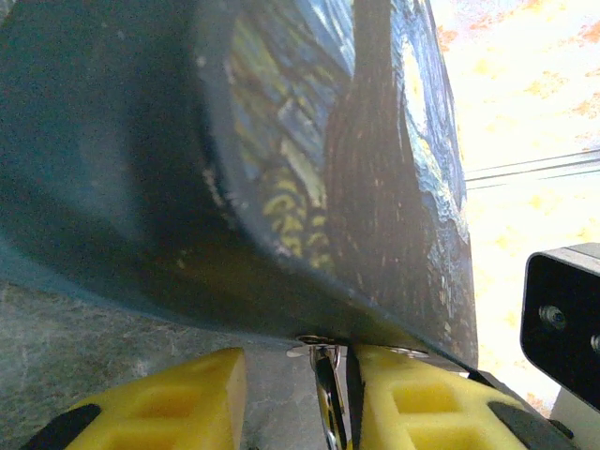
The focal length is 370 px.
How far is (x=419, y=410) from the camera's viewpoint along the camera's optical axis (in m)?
0.070

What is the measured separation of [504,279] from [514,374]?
0.158 meters

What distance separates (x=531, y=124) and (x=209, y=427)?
2.255 feet

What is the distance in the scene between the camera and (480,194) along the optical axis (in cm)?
73.0

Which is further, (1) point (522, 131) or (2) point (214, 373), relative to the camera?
(1) point (522, 131)

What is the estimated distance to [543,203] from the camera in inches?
26.17

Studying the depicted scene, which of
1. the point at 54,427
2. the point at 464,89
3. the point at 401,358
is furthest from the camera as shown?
the point at 464,89

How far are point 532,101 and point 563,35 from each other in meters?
0.116

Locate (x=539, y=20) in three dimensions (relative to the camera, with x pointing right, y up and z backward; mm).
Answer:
(285, 241, -427)

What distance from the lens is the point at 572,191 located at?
2.123ft

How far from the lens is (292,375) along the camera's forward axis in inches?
6.56

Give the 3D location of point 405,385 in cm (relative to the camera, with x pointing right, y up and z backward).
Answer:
(2.1, -3.1, -7.2)

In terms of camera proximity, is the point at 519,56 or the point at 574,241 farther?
the point at 574,241

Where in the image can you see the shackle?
(328, 394)

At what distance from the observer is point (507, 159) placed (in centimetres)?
68.3

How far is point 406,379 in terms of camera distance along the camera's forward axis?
73 millimetres

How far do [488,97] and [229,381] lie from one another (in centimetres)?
59.9

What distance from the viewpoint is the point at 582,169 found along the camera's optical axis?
0.637 meters
